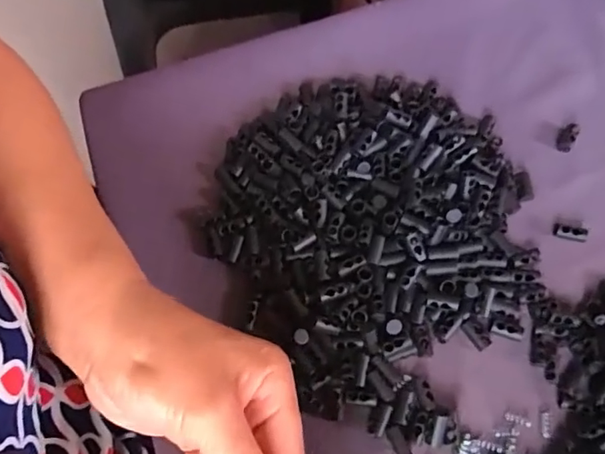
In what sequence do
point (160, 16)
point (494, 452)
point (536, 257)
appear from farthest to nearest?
1. point (160, 16)
2. point (536, 257)
3. point (494, 452)

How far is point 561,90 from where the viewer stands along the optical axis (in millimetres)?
375

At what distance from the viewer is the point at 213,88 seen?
374 mm

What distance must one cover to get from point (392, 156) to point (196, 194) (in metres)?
0.131

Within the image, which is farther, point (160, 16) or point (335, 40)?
point (160, 16)

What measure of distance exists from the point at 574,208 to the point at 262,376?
0.230 meters

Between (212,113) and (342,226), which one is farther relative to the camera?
(212,113)

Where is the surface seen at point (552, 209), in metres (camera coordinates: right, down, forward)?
(0.158, -0.011, 0.340)

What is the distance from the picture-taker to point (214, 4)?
677mm

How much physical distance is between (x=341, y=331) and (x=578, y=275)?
149mm

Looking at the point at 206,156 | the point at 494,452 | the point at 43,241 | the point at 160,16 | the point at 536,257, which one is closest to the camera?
the point at 43,241

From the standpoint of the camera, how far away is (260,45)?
388 millimetres

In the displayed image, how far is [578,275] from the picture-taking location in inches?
12.77

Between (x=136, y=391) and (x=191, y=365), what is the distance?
2.4 centimetres

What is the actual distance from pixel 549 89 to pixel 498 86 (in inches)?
1.45

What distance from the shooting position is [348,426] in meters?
0.295

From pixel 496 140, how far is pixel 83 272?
26.3cm

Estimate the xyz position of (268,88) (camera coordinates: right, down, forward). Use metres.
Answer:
(-0.024, -0.098, 0.376)

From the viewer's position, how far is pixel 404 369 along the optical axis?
307 mm

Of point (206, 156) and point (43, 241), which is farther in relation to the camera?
point (206, 156)

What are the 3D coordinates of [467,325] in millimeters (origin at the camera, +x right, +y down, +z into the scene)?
(96, 58, 310)

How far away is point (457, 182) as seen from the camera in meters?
0.333

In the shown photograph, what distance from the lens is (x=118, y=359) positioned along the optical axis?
0.214m
